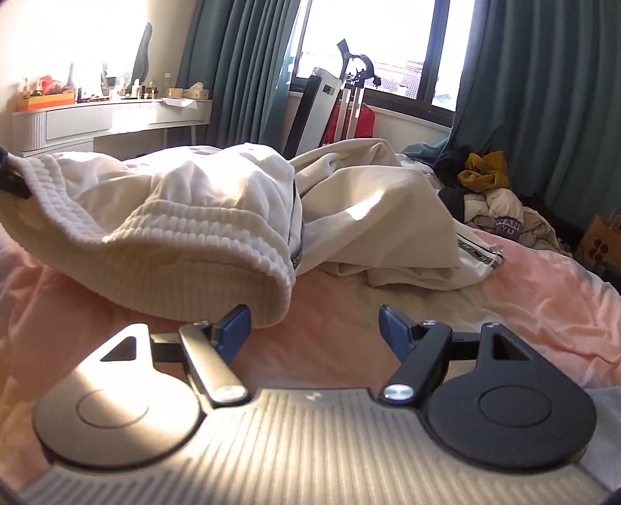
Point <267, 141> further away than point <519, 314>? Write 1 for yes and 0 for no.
1
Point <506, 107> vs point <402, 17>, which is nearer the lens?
point <506, 107>
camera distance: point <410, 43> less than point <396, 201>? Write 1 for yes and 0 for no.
0
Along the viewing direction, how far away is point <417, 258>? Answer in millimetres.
329
